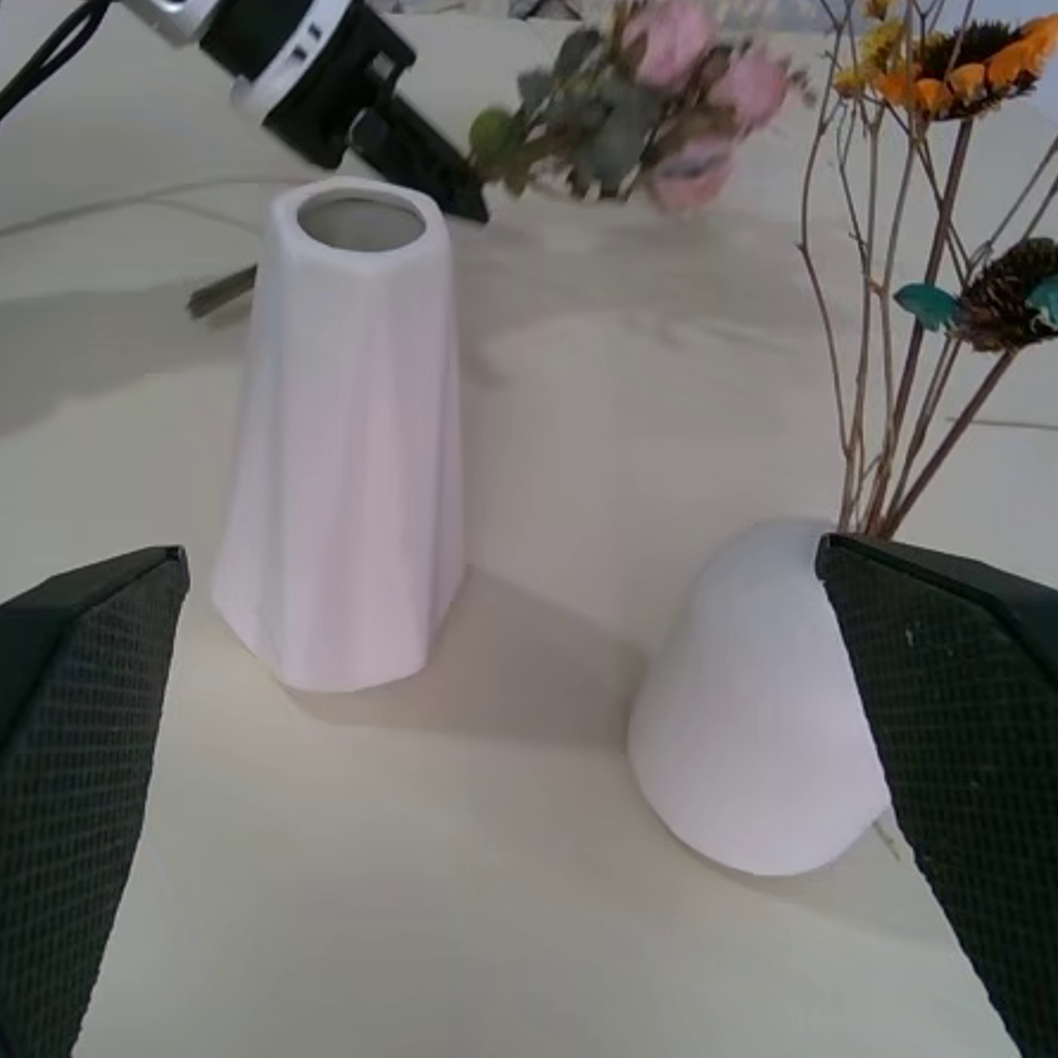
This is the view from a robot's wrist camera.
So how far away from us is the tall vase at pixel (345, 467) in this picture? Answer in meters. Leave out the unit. 0.251
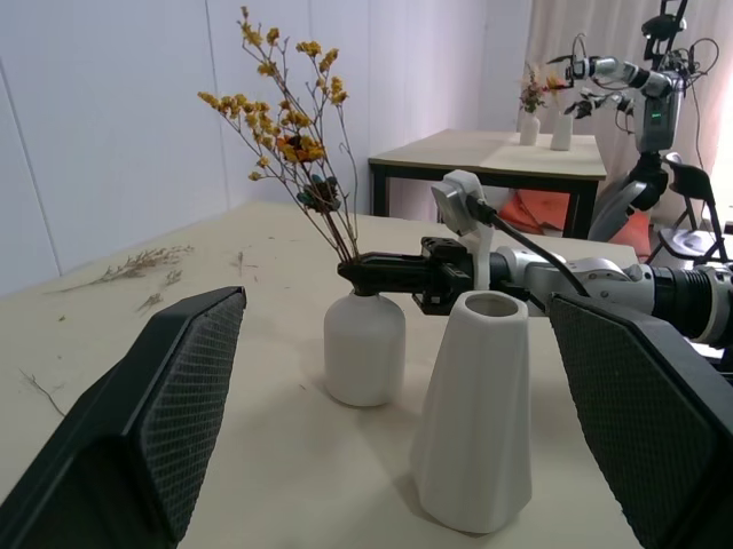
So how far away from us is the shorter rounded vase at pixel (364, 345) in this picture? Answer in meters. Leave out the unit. 0.359
